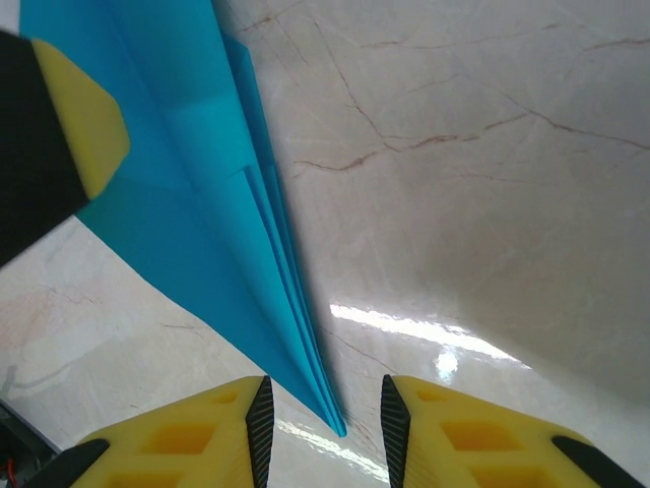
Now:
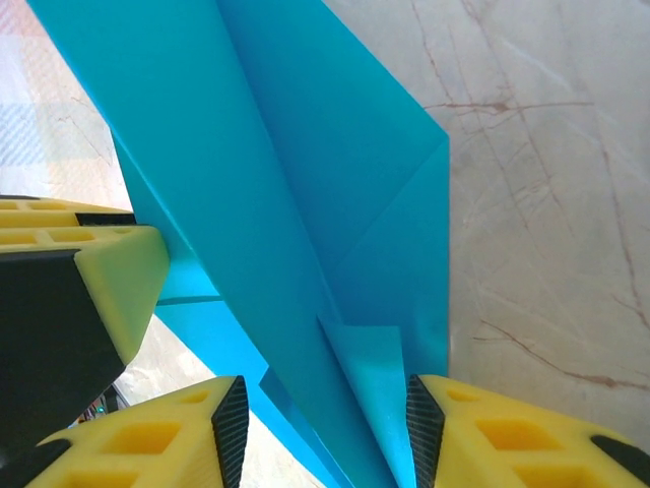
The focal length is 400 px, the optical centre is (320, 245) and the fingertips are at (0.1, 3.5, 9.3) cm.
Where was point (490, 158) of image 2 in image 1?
[270, 52]
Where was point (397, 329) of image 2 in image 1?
[244, 175]
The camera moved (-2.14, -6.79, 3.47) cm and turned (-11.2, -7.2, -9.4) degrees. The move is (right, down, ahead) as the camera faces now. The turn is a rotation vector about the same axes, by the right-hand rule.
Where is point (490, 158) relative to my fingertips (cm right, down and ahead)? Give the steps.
In image 1: (270, 52)
Lens distortion: small
Corrected for the turn = (270, 52) rotated by (11.2, 7.2, 9.4) degrees = (360, -57)
Parallax in y = -57 - 158 = -215 px
Pixels from centre = -57 - 245 = -302 px
Depth = (focal length * move down - pixels from centre * move ahead) / parallax = (400 * (-6.79) - (-302) * 3.47) / (-215) = (-2716 - (-1047.94)) / (-215) = -1668.06 / (-215) = 7.8 cm
Right of the camera = (x - centre x) * depth / focal length = (490 - 320) * 7.8 / 400 = 3.3 cm
Down from the camera = (y - centre y) * depth / focal length = (158 - 245) * 7.8 / 400 = -1.7 cm
Offset = (right, down, depth) - fingertips = (3.3, -1.7, 7.8) - (0.1, 3.5, 9.3) = (3.2, -5.2, -1.5) cm
Would closing now pinch that exact spot? no
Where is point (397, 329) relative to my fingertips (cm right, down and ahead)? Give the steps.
In image 1: (244, 175)
Lens distortion: small
Corrected for the turn = (244, 175) rotated by (11.2, 7.2, 9.4) degrees = (312, 84)
Parallax in y = 84 - 329 = -245 px
Pixels from centre = 84 - 245 = -161 px
Depth = (focal length * move down - pixels from centre * move ahead) / parallax = (400 * (-6.79) - (-161) * 3.47) / (-245) = (-2716 - (-558.67)) / (-245) = -2157.33 / (-245) = 8.8 cm
Right of the camera = (x - centre x) * depth / focal length = (397 - 320) * 8.8 / 400 = 1.7 cm
Down from the camera = (y - centre y) * depth / focal length = (329 - 245) * 8.8 / 400 = 1.8 cm
Offset = (right, down, depth) - fingertips = (1.7, 1.8, 8.8) - (0.1, 3.5, 9.3) = (1.6, -1.7, -0.5) cm
Would closing now pinch that exact spot? maybe
